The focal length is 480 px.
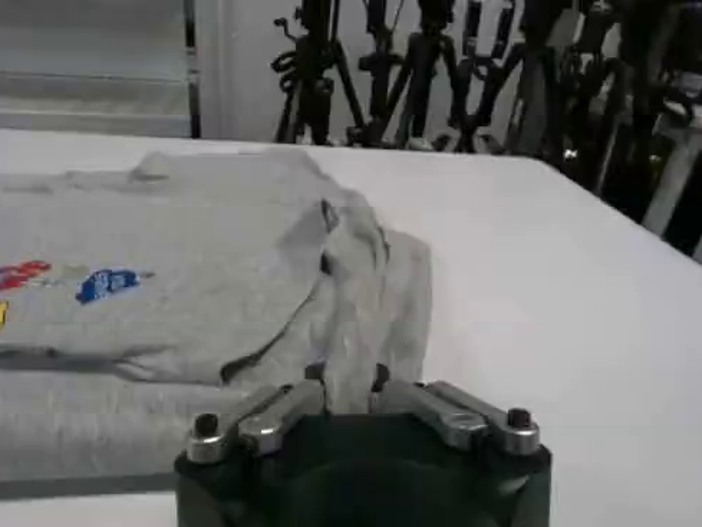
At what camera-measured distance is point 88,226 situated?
0.35 metres

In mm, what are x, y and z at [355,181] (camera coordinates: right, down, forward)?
(4, -86, 506)

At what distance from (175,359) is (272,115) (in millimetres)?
1299

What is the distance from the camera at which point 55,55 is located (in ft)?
3.81

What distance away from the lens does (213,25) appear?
1212 mm

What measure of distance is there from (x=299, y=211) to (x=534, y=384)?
0.761ft

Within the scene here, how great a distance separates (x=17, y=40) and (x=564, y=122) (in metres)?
1.35

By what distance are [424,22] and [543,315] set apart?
3.213 ft

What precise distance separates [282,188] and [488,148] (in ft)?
3.47

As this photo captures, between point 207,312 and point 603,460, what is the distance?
206 millimetres

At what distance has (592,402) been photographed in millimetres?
240

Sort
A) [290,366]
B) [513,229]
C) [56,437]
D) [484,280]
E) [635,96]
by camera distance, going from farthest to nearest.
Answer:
[635,96] > [513,229] > [484,280] > [290,366] > [56,437]

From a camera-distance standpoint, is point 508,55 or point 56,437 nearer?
point 56,437

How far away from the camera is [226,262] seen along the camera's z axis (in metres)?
0.32

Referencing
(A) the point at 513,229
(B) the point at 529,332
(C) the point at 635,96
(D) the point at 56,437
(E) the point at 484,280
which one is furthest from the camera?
(C) the point at 635,96

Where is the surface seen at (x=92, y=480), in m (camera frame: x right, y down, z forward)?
(-0.099, 0.083, 0.175)

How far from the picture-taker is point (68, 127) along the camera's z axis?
35.11 inches

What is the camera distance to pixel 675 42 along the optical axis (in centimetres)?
120.4

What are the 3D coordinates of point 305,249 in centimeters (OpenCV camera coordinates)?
(-3.3, -1.0, 34.0)

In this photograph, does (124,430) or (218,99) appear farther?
(218,99)

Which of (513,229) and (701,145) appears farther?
(701,145)

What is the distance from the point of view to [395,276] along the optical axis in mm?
310

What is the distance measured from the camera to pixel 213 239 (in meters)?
0.35
